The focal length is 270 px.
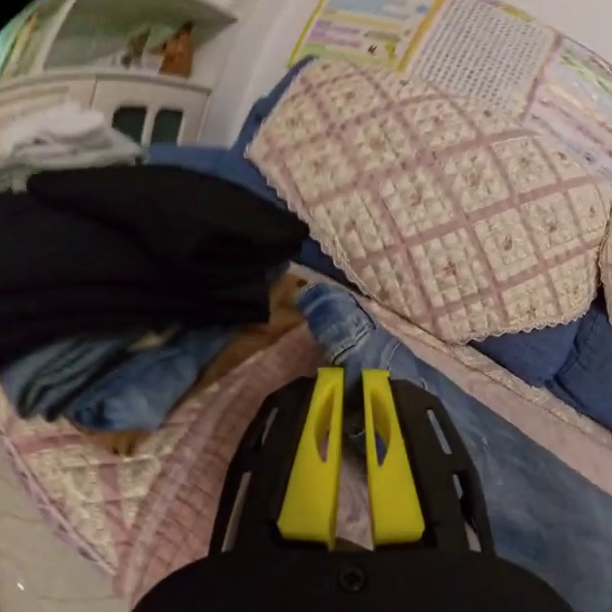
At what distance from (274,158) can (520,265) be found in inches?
28.90

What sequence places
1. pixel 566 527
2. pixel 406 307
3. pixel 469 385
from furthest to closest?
pixel 406 307 → pixel 469 385 → pixel 566 527

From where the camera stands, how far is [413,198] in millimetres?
654

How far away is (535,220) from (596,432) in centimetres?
77.6

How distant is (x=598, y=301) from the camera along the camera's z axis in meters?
0.58

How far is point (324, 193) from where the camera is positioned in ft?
2.34

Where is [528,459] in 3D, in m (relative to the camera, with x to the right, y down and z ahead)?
(0.425, 0.277, 0.351)

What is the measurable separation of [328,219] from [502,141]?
55.6cm

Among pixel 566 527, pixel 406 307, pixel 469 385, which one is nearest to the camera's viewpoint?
pixel 566 527

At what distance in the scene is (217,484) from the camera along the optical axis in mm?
263

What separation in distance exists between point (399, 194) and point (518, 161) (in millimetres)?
375

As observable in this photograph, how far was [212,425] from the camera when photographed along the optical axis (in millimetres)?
332

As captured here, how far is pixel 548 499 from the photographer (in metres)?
0.27

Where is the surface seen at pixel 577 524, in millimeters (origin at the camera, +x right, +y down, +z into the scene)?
(502, 383, 224)

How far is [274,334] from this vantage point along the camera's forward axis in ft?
1.61

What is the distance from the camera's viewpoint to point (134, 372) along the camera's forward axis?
280mm

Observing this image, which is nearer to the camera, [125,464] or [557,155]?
[125,464]

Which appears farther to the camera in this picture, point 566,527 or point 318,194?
point 318,194

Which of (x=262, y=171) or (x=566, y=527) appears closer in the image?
(x=566, y=527)

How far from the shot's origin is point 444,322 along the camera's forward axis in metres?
0.67

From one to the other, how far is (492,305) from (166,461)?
2.535ft

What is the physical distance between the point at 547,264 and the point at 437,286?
1.126 ft

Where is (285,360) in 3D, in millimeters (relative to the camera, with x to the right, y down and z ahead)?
(-35, 87, 435)
